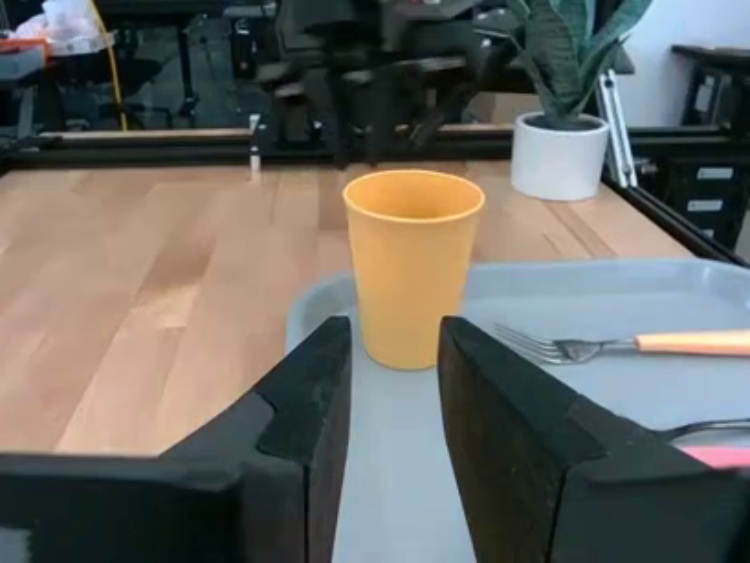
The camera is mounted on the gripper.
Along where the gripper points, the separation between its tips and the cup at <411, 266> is 22.1 cm.
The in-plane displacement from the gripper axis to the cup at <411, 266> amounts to 3.1 cm to the right and 7.7 cm down.
